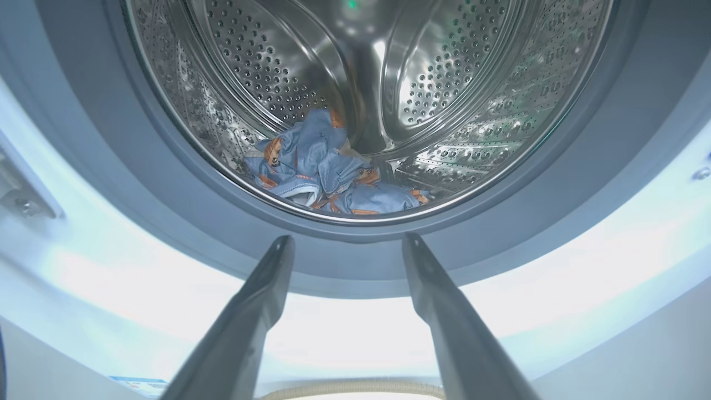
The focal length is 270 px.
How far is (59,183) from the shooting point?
130 mm

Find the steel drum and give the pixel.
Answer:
(445, 83)

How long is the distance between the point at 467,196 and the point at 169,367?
1.154ft

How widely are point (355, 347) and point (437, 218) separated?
5.61 inches

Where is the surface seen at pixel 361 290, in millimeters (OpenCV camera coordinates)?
(6, 75, 206)

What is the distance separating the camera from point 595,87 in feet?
0.500

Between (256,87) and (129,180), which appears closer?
(129,180)

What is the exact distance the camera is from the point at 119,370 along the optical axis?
0.955 feet

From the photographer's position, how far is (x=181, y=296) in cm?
19.5

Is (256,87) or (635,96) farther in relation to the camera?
(256,87)

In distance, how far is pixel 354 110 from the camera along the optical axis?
46.0cm

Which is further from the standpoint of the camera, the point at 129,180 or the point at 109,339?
the point at 109,339

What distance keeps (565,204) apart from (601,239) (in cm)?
3.3

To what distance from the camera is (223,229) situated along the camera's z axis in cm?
19.3

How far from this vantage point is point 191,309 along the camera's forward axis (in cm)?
20.5

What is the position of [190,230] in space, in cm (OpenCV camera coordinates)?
(-10.4, 2.4, 17.1)

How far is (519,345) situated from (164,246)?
0.301 metres

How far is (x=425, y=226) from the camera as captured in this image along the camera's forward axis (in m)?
0.238
